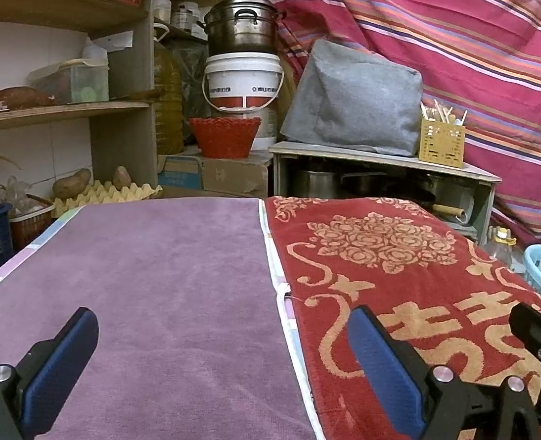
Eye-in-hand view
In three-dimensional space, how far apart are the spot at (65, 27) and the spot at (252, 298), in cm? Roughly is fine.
94 centimeters or so.
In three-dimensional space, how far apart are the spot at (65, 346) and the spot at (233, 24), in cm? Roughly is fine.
114 centimeters or so.
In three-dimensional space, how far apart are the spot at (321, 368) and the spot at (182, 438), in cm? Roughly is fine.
11 centimeters or so.
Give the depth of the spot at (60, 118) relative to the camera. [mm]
Close to 618 millimeters.
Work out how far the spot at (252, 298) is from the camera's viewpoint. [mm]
287 millimeters.
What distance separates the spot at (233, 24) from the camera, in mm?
Roughly 930 millimeters from the viewpoint.
